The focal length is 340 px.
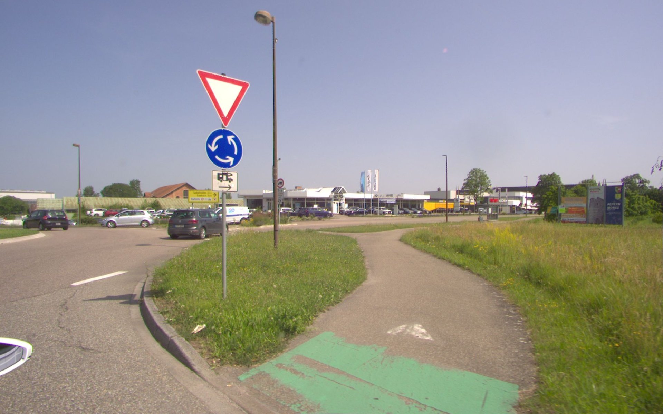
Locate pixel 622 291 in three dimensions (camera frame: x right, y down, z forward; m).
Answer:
(4.48, 1.15, 5.22)

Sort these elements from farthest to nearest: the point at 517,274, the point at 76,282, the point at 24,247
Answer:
the point at 24,247 > the point at 517,274 > the point at 76,282

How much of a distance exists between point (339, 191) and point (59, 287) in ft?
221

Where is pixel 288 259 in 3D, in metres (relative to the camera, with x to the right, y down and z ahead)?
(-1.17, 1.20, 9.15)

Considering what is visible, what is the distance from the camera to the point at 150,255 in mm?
10875

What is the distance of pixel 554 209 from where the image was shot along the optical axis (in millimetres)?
41247

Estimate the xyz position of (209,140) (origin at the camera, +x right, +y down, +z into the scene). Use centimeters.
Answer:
(-178, -102, 495)

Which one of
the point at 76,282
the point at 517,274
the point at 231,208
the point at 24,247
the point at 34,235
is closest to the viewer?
the point at 76,282

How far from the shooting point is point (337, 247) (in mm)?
13132

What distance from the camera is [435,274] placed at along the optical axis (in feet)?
27.6

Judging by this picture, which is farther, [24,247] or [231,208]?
[231,208]

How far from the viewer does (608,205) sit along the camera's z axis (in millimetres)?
33012

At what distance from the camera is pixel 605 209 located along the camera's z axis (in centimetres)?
3326

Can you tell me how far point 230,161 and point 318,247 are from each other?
7.48 meters

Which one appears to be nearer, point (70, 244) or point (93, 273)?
point (93, 273)

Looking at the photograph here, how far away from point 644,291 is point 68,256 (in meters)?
13.2

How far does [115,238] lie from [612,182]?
134 ft

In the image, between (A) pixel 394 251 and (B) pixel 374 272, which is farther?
(A) pixel 394 251

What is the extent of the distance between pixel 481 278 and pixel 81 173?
40477 mm

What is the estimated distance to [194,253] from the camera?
994 cm

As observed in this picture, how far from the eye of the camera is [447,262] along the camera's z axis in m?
10.4

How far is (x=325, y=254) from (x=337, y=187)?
2533 inches

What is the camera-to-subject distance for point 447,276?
8067 mm
